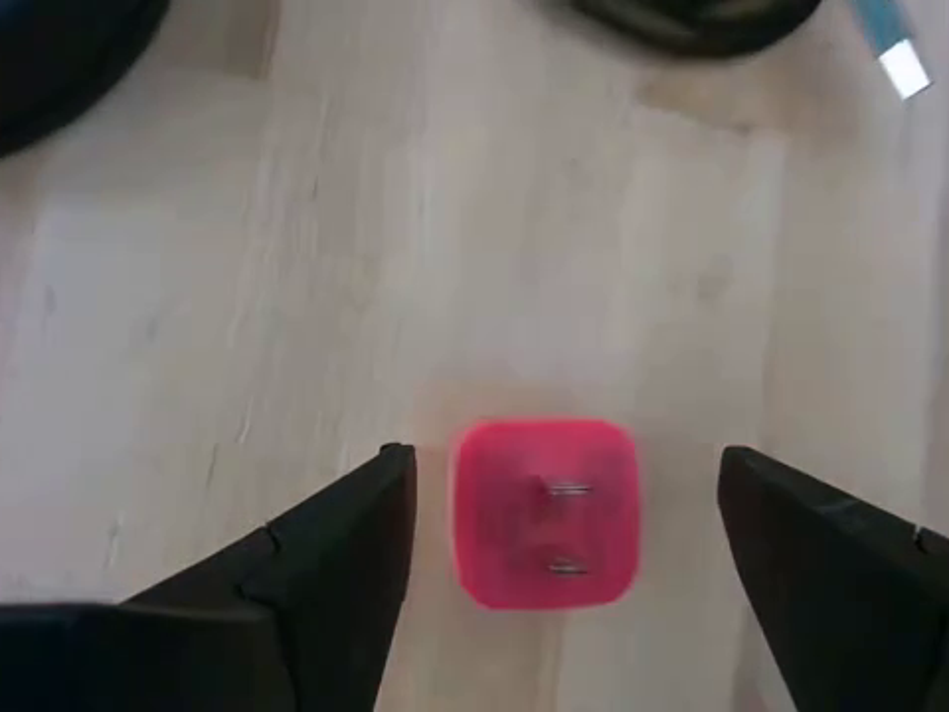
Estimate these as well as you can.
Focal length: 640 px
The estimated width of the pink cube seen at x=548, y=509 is 3.4cm.
